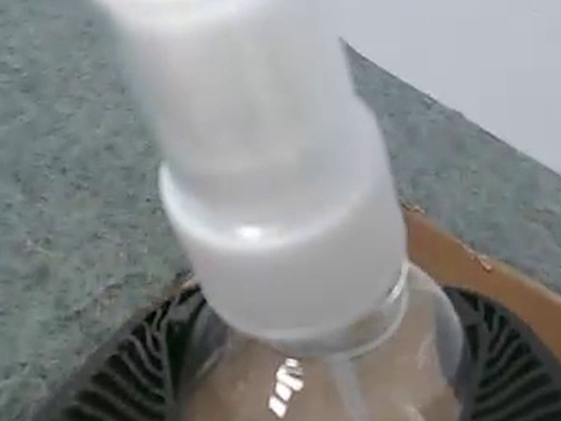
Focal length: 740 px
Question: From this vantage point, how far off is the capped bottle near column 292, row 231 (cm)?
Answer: Roughly 8.4 centimeters

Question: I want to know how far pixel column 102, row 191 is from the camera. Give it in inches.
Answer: Roughly 14.7 inches

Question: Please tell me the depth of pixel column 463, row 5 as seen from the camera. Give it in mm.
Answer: Roughly 432 millimeters

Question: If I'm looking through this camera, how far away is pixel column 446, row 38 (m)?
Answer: Roughly 0.450 meters

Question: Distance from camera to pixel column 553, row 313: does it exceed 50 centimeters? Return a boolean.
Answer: False

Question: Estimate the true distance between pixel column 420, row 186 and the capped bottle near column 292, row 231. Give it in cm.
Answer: Roughly 33.0 centimeters

